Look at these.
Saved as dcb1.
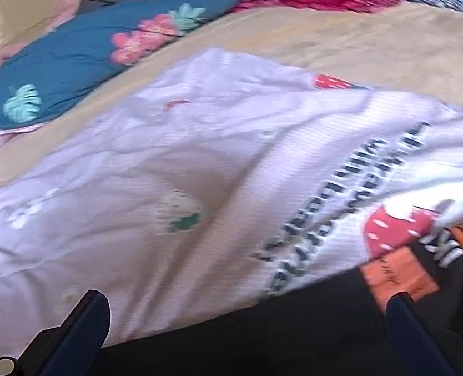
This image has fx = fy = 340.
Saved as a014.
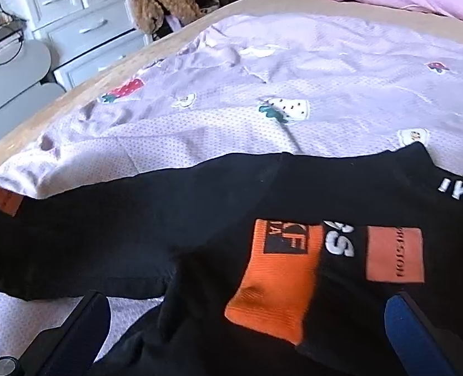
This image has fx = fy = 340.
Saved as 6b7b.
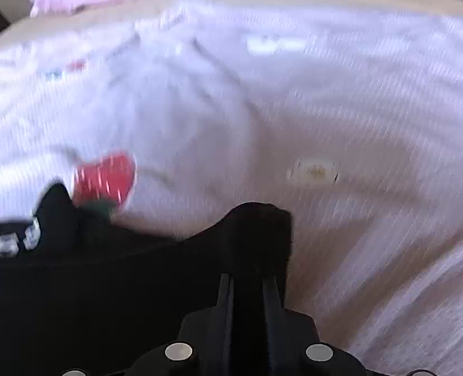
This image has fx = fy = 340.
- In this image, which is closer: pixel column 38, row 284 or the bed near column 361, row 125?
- pixel column 38, row 284
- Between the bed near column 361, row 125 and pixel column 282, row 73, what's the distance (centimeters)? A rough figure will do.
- 11 cm
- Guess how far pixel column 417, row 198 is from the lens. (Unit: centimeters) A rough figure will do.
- 18 cm
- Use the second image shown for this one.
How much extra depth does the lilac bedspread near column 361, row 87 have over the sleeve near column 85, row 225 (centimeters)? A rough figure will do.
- 12 cm
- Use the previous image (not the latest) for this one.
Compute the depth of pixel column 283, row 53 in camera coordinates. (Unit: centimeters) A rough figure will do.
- 53 cm
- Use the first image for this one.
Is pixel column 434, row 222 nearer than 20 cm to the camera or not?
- no
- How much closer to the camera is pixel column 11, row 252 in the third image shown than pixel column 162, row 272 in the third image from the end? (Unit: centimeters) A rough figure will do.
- 10 cm
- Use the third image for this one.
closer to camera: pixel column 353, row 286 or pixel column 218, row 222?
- pixel column 353, row 286
